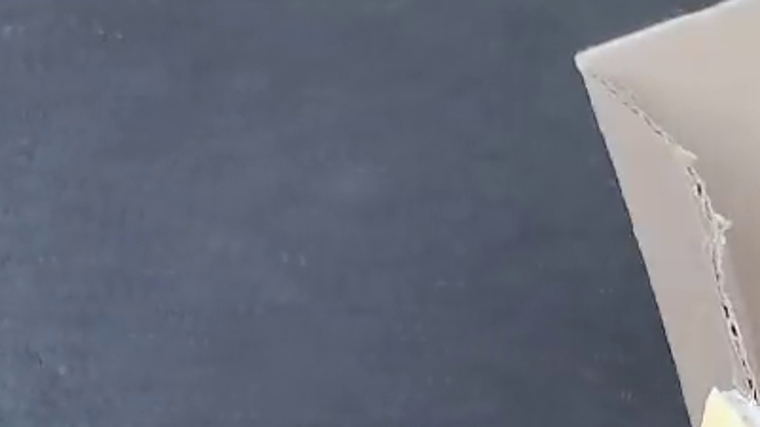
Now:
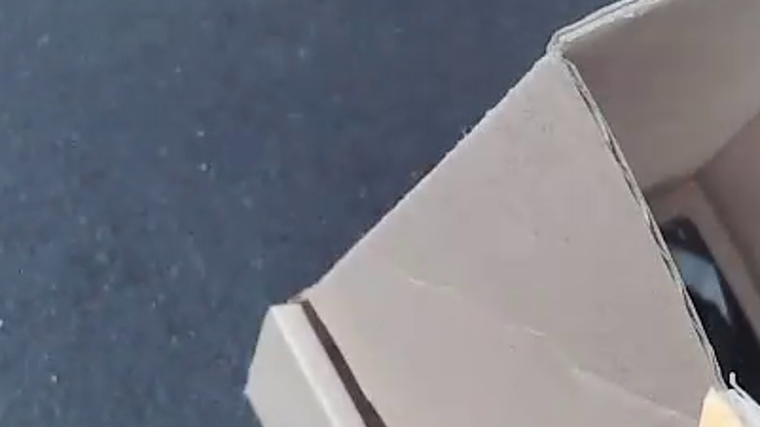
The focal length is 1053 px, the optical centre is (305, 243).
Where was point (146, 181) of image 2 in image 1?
[565, 403]
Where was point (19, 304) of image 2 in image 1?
out of view
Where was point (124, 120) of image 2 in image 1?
[545, 340]
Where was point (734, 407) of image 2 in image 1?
on the gripper
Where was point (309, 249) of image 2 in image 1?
out of view
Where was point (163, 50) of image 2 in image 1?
[583, 269]
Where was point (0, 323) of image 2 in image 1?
out of view
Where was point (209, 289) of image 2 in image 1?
out of view
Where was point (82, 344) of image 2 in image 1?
out of view
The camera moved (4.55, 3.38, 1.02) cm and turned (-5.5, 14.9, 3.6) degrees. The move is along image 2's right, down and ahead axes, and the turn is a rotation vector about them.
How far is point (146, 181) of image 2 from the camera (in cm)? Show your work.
In image 1: (565, 403)
Lens distortion: too large to triangulate
Depth ≈ 30.6 cm
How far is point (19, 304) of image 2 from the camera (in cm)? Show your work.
In image 1: out of view, so can't triangulate
Depth ≈ 28.9 cm
